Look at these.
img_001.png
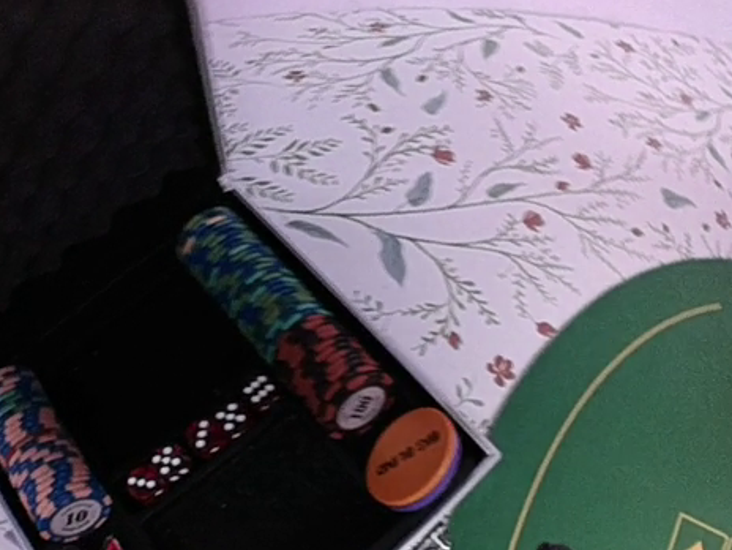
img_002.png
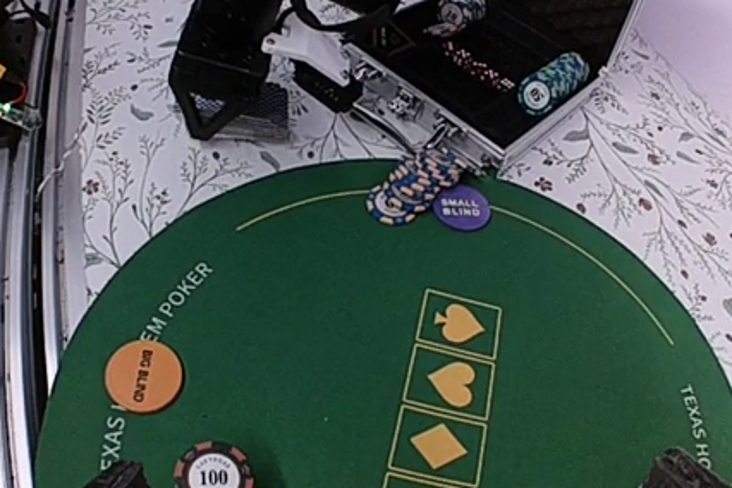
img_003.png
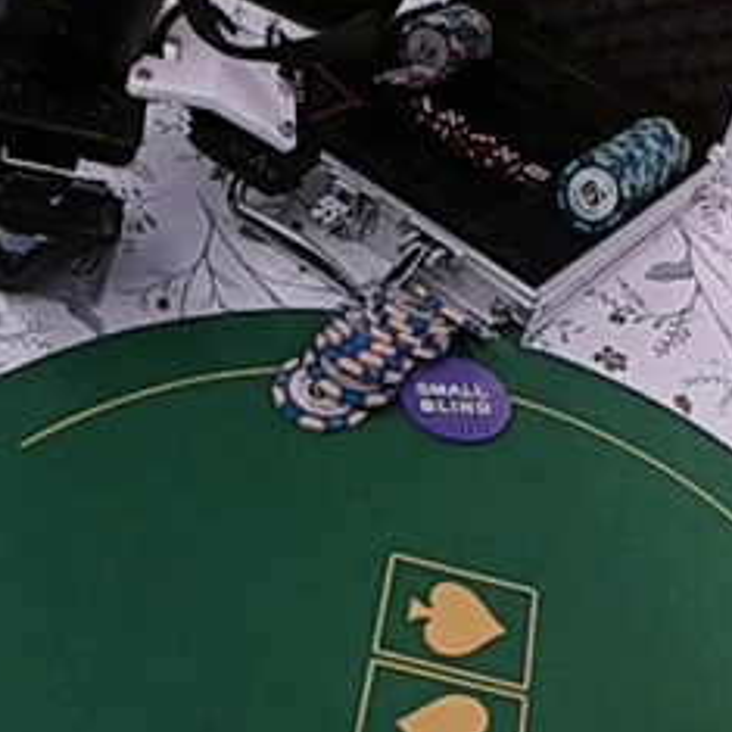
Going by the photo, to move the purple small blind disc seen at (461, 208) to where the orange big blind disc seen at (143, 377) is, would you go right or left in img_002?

Left

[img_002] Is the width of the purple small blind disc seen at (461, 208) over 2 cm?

Yes

